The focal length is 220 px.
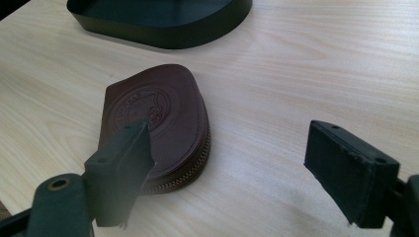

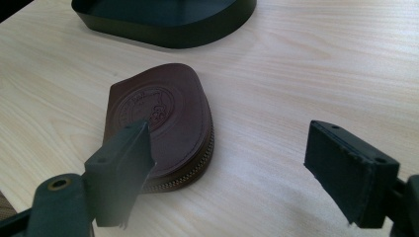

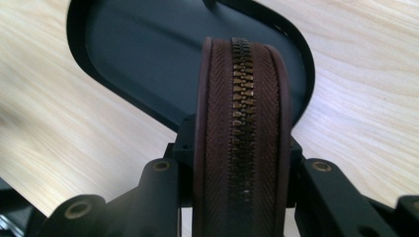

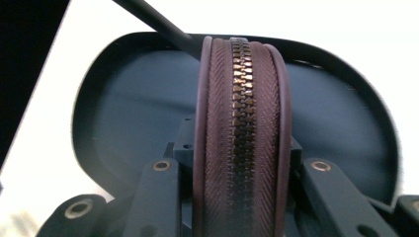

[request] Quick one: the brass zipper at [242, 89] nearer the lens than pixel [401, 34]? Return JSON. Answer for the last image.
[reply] {"result": true}
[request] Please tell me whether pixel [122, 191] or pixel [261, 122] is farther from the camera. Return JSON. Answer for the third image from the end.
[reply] {"result": "pixel [261, 122]"}
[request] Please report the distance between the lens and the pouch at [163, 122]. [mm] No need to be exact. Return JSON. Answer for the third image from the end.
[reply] {"result_mm": 154}
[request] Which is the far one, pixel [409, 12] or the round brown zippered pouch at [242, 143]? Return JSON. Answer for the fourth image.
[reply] {"result": "pixel [409, 12]"}
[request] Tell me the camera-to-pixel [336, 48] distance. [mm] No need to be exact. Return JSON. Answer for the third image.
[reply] {"result_mm": 217}
